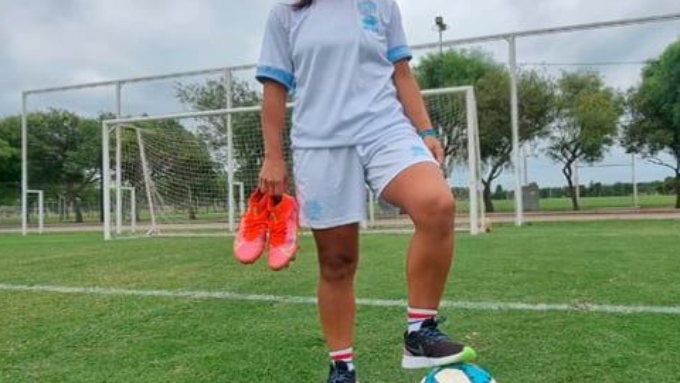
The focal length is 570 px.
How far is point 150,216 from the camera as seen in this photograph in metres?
14.9

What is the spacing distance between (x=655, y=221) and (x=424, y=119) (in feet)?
39.2

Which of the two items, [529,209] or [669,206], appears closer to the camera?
[529,209]

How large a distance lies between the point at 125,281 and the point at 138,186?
11.0 metres

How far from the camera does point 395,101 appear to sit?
6.92 ft

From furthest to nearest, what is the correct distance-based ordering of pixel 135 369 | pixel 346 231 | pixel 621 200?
pixel 621 200
pixel 135 369
pixel 346 231

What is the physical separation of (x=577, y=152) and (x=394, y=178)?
20.6 meters

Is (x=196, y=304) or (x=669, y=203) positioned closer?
(x=196, y=304)

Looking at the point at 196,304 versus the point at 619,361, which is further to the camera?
the point at 196,304

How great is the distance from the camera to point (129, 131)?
570 inches

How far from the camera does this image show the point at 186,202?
14528mm

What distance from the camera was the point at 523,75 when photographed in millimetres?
18682

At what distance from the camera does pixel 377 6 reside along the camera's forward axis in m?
2.17

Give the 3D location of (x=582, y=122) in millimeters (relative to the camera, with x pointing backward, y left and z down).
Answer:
(-19589, -8536, -2416)

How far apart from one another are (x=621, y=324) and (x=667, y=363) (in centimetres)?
63

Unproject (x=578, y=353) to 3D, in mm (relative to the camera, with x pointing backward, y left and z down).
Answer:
(-2422, -1015, 686)

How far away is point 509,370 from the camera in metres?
2.26

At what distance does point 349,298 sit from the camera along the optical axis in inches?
82.9

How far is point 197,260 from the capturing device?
6593 mm

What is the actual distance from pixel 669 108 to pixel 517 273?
17581mm

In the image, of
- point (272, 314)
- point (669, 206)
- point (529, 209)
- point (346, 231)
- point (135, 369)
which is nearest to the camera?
point (346, 231)

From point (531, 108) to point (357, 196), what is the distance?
63.0 feet

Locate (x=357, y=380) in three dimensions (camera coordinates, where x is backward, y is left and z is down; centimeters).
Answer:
(-222, -7, 72)
